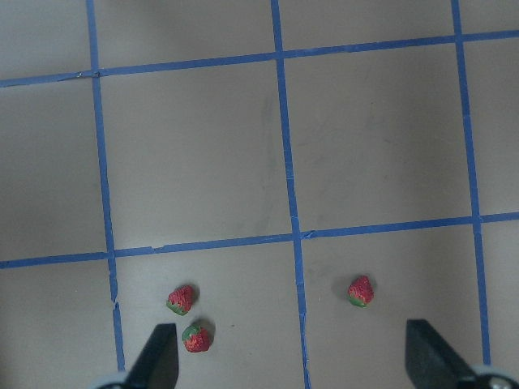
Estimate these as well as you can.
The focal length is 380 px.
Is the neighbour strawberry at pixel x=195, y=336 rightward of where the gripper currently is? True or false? False.
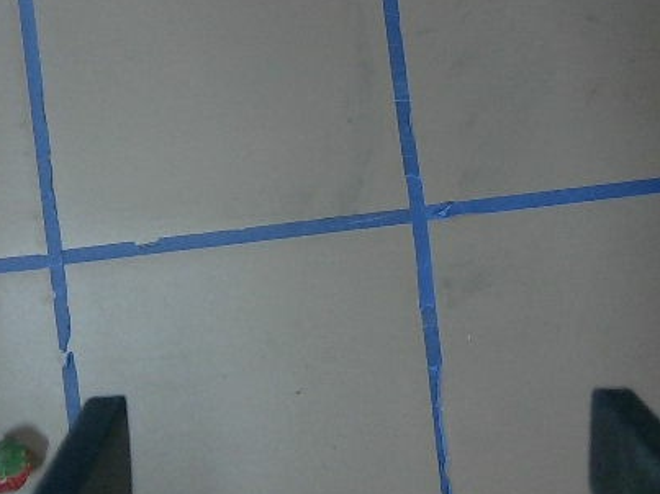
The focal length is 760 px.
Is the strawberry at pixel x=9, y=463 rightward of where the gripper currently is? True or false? False.
